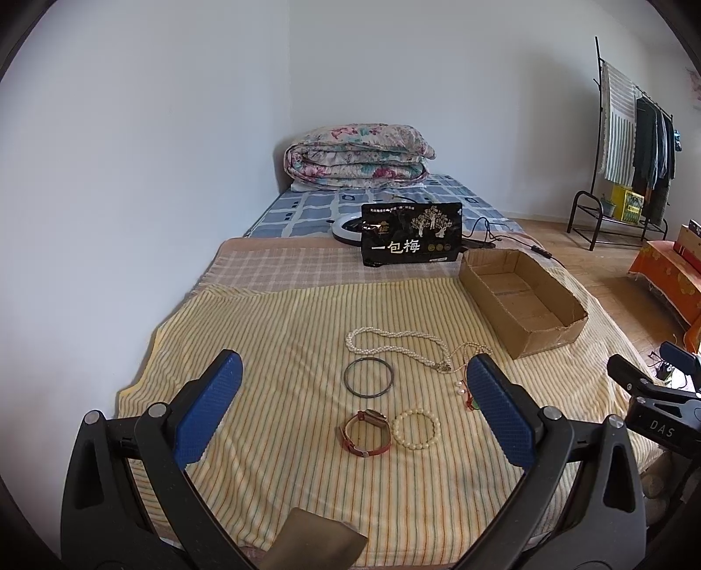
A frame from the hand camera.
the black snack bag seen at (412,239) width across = 14 cm
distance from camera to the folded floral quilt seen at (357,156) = 122 cm
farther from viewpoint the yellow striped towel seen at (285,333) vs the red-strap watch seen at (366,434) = The yellow striped towel
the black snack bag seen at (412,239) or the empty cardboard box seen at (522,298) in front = The empty cardboard box
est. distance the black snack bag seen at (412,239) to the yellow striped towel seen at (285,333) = 35 cm
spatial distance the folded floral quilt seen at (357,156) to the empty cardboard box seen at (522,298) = 103 cm
